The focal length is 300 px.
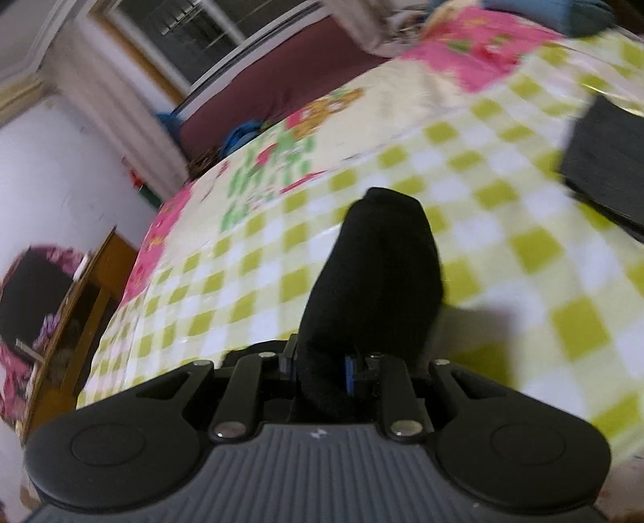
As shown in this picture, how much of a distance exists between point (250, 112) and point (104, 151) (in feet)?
4.598

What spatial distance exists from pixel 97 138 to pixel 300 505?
9.844 feet

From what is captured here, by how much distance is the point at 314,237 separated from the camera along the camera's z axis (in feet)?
1.725

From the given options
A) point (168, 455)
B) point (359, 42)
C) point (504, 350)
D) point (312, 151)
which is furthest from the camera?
point (359, 42)

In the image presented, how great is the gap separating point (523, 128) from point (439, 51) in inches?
17.96

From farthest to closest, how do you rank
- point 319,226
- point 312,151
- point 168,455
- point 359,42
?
point 359,42, point 312,151, point 319,226, point 168,455

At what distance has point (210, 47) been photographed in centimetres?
182.1

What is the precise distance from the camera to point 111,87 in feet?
5.438

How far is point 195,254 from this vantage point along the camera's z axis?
78.8 centimetres

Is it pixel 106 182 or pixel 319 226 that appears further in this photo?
pixel 106 182

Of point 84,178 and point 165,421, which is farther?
point 84,178

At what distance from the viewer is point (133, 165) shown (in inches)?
83.57

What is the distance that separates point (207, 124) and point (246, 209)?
1.745 m

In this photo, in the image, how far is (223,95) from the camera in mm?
1900

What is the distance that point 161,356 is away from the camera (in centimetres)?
58.8

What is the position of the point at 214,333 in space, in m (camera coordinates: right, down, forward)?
(-0.190, 0.112, 0.521)

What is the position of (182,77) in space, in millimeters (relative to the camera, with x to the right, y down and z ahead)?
(-1167, -1680, 1990)

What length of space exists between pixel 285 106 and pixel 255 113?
0.234m

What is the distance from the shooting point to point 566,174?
0.848ft

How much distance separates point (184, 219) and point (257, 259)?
666 mm

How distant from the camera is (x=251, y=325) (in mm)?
477

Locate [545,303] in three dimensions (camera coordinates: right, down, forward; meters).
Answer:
(0.227, 0.031, 0.237)

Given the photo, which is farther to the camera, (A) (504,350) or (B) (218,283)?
(B) (218,283)
